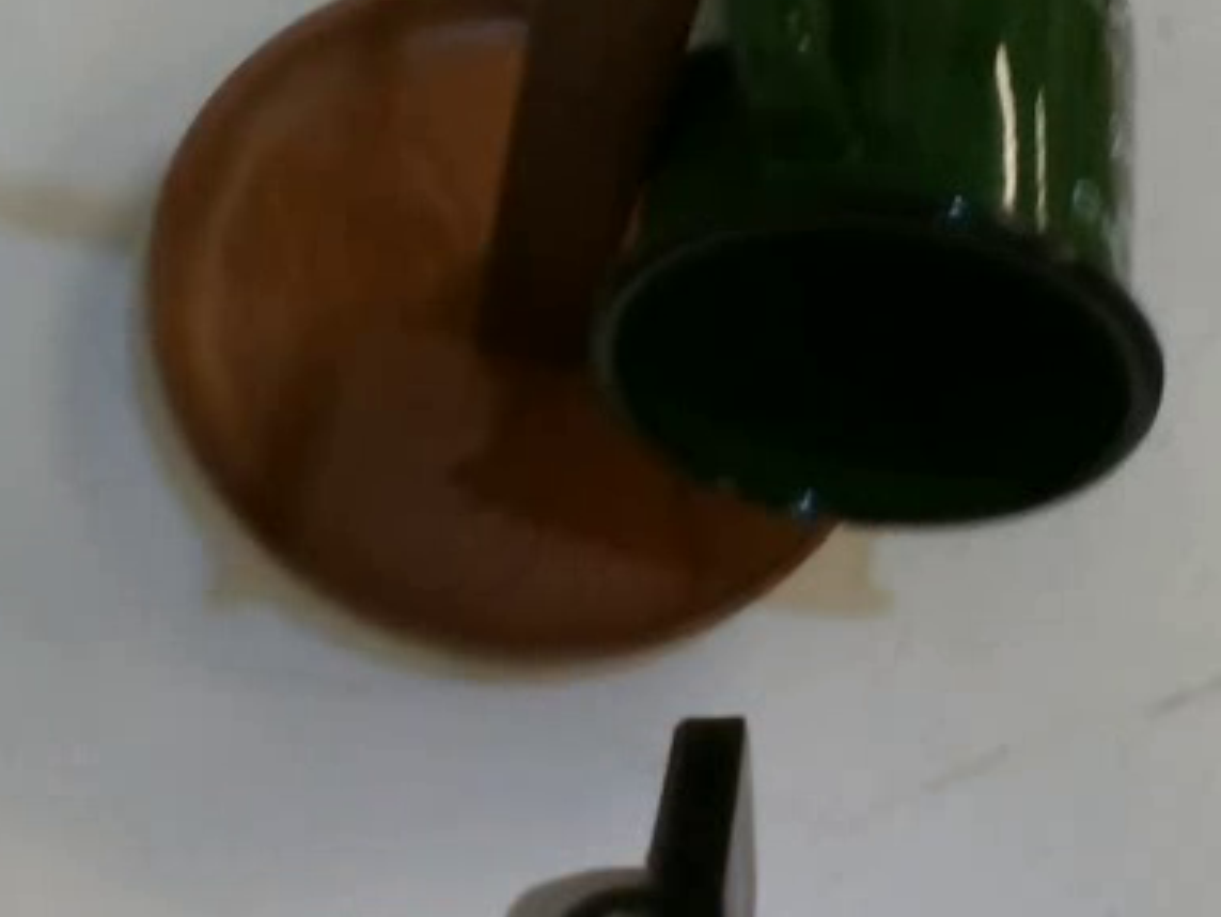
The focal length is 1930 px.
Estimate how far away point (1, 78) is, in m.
0.396
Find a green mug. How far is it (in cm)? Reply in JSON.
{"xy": [870, 315], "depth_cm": 33.5}
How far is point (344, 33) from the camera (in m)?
0.401
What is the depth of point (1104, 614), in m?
0.402
